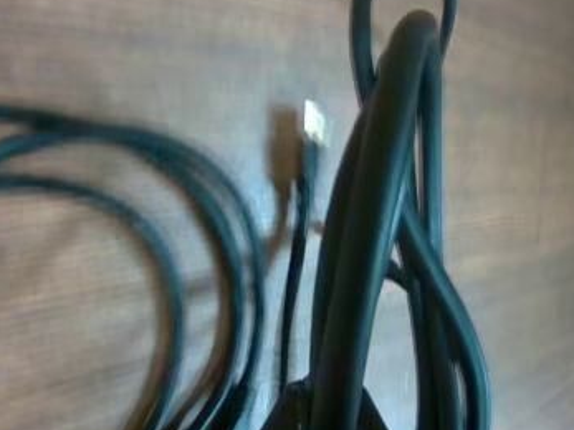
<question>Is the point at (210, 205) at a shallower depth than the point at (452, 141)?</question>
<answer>yep</answer>
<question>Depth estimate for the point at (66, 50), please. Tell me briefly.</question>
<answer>Along the camera's viewing axis, the point at (66, 50) is 16.6 centimeters out.</answer>
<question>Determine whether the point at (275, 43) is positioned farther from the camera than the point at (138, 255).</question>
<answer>yep</answer>
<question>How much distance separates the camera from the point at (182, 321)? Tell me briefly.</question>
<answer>The point at (182, 321) has a depth from the camera of 19.8 centimeters.</answer>
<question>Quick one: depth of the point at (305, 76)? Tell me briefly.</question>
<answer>The point at (305, 76) is at a depth of 22.4 centimeters.</answer>
